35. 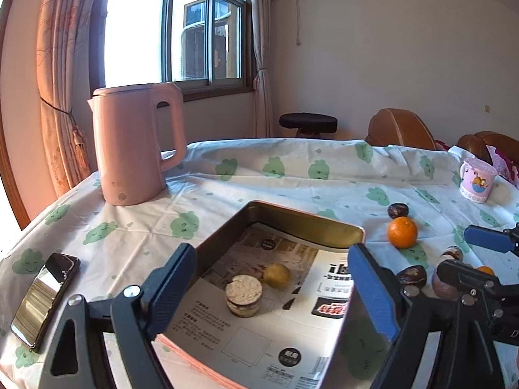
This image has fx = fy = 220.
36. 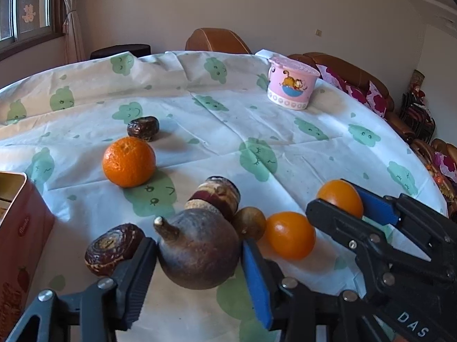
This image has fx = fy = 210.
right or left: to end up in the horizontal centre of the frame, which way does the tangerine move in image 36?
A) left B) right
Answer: B
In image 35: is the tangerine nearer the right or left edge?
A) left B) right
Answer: B
